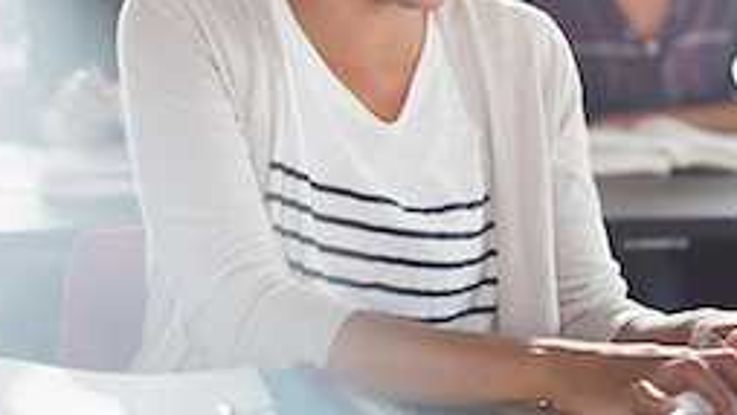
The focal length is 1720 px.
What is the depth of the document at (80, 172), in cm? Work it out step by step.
Opposite edges: (39, 176), (133, 177)
Physical span ~ 13.5 cm
Apparent span = sqrt((133 - 39)**2 + (177 - 176)**2) = 94 px
Depth = focal length * physical span / apparent span = 1720 * 13.5 / 94 = 247.0 cm
